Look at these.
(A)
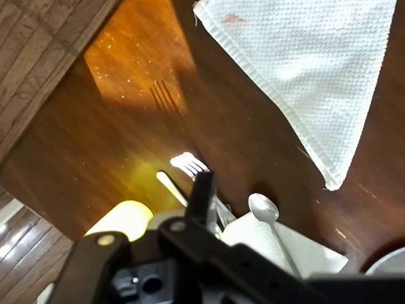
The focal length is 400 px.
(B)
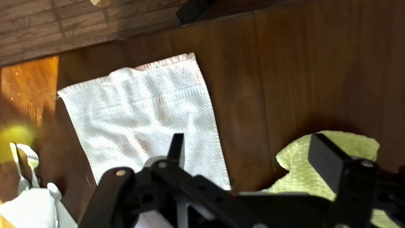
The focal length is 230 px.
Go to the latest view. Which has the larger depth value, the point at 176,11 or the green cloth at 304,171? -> the point at 176,11
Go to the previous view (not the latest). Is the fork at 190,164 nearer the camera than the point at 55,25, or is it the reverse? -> the fork at 190,164
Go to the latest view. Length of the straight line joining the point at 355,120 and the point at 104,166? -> 48.0 centimetres
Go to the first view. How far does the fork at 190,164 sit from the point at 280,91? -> 15.2 centimetres
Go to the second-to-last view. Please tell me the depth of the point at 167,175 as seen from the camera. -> 52.9 centimetres
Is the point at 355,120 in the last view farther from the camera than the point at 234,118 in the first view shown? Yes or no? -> no
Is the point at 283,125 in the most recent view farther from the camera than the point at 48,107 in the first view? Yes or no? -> no
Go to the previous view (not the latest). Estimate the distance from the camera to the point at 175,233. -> 11.4 centimetres
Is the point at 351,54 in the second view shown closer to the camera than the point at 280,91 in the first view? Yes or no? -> yes
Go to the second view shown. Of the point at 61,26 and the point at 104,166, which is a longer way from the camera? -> the point at 61,26
